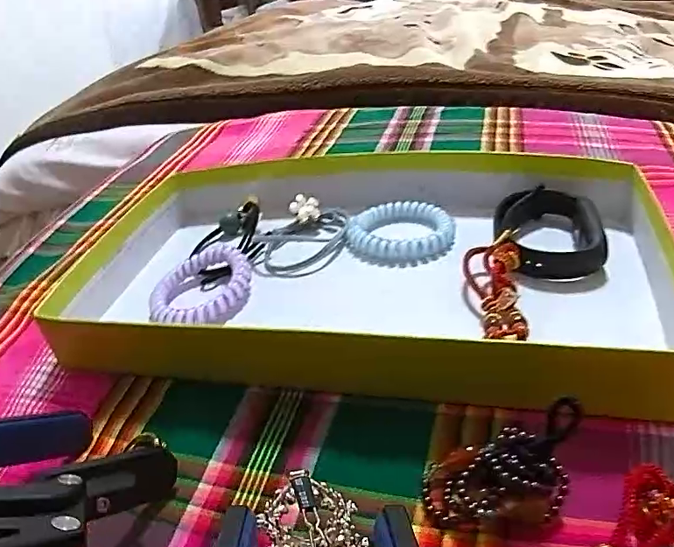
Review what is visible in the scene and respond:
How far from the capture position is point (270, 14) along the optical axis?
1446 mm

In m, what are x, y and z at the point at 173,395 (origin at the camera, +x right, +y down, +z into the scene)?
(-0.069, 0.050, 0.215)

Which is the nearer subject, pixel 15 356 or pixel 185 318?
pixel 185 318

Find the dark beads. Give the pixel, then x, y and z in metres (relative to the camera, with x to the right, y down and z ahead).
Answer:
(494, 484), at (0.047, 0.059, 0.143)

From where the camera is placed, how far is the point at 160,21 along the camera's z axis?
2141 mm

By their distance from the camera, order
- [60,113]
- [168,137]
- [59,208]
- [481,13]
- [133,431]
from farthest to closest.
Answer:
[481,13], [60,113], [59,208], [168,137], [133,431]

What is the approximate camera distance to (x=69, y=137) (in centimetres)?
73.0

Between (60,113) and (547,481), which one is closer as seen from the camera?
(547,481)

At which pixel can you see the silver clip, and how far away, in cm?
(315, 541), 12.1 cm

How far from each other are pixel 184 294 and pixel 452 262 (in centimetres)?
13.5

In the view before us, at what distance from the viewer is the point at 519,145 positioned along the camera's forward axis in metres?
0.370

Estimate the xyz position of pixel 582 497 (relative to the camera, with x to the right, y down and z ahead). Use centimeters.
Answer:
(7.9, 6.6, 14.6)

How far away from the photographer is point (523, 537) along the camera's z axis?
13.9 centimetres

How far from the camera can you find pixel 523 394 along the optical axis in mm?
172

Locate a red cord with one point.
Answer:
(621, 545)

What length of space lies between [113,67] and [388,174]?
1.981 metres

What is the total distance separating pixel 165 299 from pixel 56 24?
6.085ft

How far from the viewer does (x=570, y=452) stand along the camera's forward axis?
0.526 ft

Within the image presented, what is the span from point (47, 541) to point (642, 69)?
1.028 m

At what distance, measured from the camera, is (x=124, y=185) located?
43.9cm
